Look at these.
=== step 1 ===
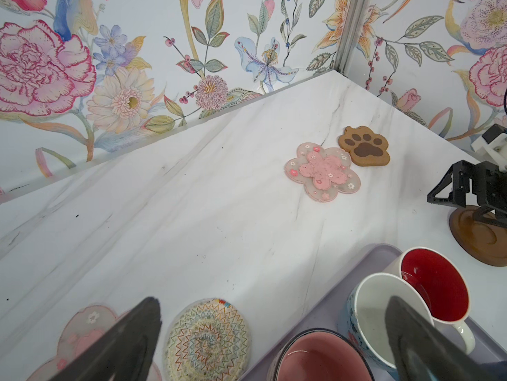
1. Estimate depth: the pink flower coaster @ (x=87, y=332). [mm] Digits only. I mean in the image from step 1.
325
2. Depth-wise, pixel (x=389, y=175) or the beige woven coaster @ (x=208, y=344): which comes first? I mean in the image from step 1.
beige woven coaster @ (x=208, y=344)
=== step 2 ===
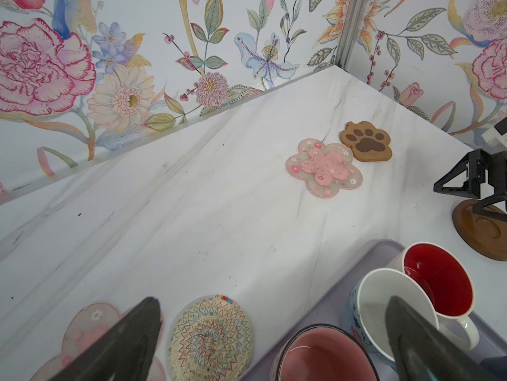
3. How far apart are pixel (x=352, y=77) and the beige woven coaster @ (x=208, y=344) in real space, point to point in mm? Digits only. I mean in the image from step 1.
811
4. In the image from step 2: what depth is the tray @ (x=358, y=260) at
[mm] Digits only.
355
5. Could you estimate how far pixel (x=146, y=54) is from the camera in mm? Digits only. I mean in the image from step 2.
460
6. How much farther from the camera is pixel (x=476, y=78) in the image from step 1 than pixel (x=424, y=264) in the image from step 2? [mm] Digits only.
179
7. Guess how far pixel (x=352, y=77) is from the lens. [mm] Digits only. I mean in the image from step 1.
762
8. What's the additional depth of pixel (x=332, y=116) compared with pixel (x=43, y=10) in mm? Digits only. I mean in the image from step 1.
232
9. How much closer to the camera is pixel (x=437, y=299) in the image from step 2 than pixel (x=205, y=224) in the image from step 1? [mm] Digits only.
110
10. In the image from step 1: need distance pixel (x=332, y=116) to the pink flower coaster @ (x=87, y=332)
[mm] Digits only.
603
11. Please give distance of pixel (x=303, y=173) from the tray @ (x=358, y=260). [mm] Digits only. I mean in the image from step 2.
186
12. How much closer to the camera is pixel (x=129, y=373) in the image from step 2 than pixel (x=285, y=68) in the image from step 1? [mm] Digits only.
589
